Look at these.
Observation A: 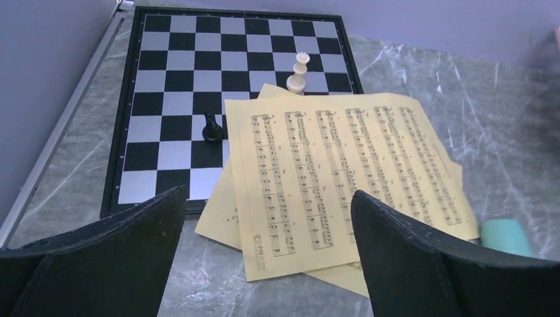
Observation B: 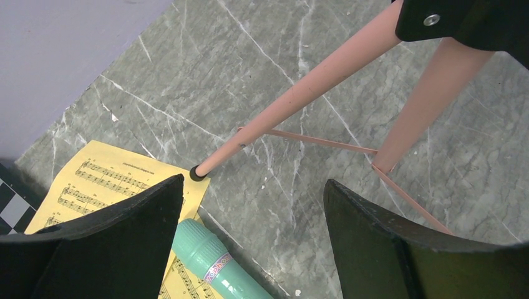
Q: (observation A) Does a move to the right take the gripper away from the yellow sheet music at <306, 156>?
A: no
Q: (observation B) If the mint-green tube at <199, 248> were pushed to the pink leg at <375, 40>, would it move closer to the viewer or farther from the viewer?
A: closer
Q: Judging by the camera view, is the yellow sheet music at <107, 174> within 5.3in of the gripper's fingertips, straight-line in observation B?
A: no
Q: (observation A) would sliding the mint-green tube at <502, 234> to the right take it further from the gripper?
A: yes
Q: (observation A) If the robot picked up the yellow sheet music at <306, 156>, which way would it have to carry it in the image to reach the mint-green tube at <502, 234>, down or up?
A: down
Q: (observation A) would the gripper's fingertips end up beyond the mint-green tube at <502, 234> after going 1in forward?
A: no
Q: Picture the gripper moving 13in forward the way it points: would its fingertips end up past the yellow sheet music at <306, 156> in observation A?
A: yes
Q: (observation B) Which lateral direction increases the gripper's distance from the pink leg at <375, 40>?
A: left
